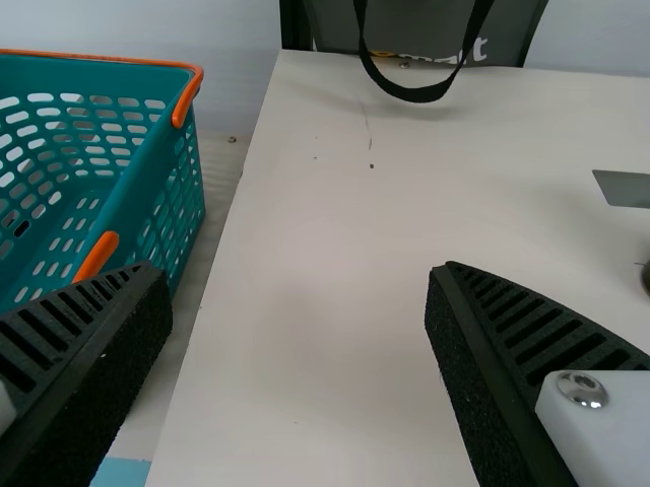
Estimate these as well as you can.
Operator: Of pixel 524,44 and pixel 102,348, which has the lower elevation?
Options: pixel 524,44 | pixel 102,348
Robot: pixel 524,44
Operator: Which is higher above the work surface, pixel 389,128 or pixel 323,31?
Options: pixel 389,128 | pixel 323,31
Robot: pixel 323,31
